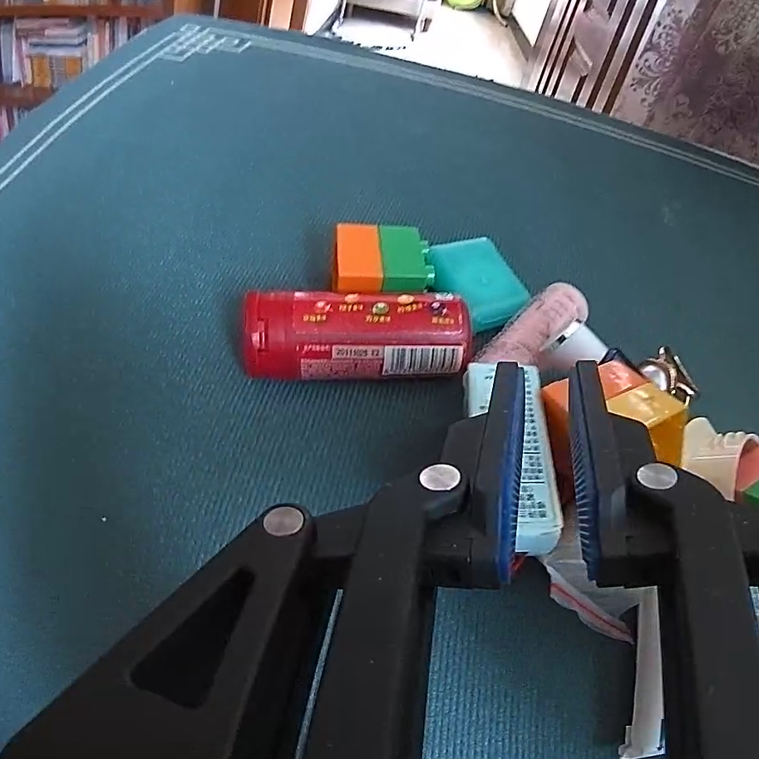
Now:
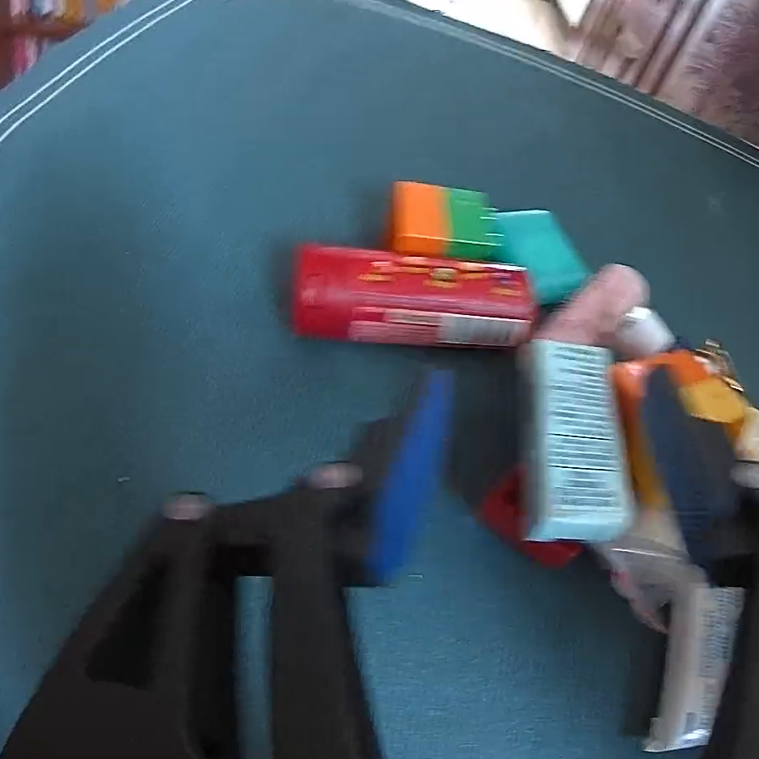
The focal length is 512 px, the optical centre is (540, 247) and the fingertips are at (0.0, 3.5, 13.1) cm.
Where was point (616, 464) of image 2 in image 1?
[543, 476]
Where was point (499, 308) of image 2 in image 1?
[435, 336]
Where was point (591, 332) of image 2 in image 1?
[528, 352]
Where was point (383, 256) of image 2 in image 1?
[325, 297]
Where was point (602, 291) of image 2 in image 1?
[542, 311]
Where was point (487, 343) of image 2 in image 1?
[430, 371]
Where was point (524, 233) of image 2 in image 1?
[463, 261]
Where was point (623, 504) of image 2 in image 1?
[550, 514]
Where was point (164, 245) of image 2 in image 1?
[127, 303]
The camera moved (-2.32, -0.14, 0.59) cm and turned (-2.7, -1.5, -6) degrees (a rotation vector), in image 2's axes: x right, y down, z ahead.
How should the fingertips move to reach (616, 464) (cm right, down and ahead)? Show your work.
Same point in image 1: (543, 476)
Lens distortion: too large to triangulate
Estimated depth: about 13.9 cm
Right of the camera: about 2.2 cm
Down from the camera: about 6.3 cm
From the fingertips = (right, down, depth) - fingertips = (2.2, 6.3, 13.9) - (0.0, 3.5, 13.1) = (2.2, 2.8, 0.8) cm
Between the fingers? no
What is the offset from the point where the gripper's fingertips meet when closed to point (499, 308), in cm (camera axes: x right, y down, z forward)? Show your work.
Same point in image 1: (435, 336)
Lens distortion: small
With the camera's turn undone = (435, 336) rotated by (2.7, 1.5, 6) degrees = (442, 300)
Parallax in x = 442 - 499 = -57 px
Pixels from centre = 442 - 540 = -98 px
Depth = (focal length * move right - pixels from centre * move ahead) / parallax = (512 * (-2.32) - (-98) * 0.59) / (-57) = (-1187.84 - (-57.82)) / (-57) = -1130.02 / (-57) = 19.8 cm
Right of the camera = (x - centre x) * depth / focal length = (499 - 540) * 19.8 / 512 = -1.6 cm
Down from the camera = (y - centre y) * depth / focal length = (308 - 247) * 19.8 / 512 = 2.4 cm
From the fingertips = (right, down, depth) - fingertips = (-1.6, 2.4, 19.8) - (0.0, 3.5, 13.1) = (-1.6, -1.1, 6.7) cm
Between the fingers? no
